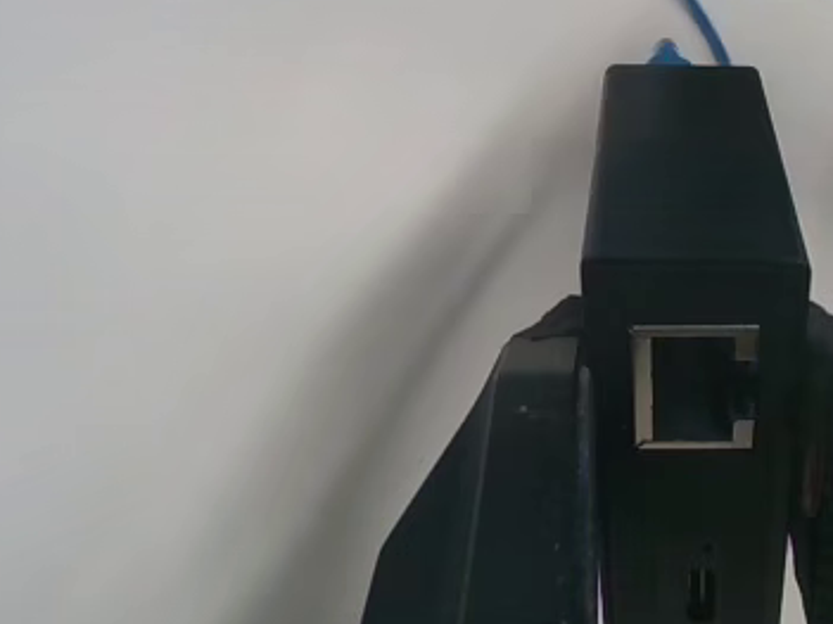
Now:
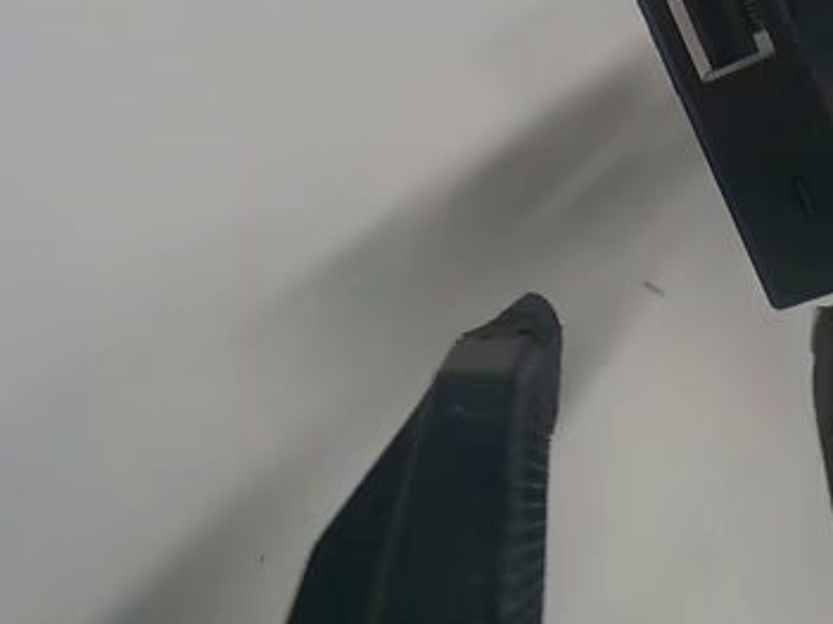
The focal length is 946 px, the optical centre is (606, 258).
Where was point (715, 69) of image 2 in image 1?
moved
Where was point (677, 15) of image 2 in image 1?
moved
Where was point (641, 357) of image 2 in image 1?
hidden
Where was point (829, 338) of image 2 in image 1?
on the gripper
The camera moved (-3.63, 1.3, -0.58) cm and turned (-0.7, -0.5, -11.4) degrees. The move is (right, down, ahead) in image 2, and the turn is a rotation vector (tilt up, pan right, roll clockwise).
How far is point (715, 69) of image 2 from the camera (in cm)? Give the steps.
Same point in image 1: it moved, so can't triangulate
Depth ~ 14.0 cm
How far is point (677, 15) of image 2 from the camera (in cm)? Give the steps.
Same point in image 1: it moved, so can't triangulate
Depth ~ 13.9 cm
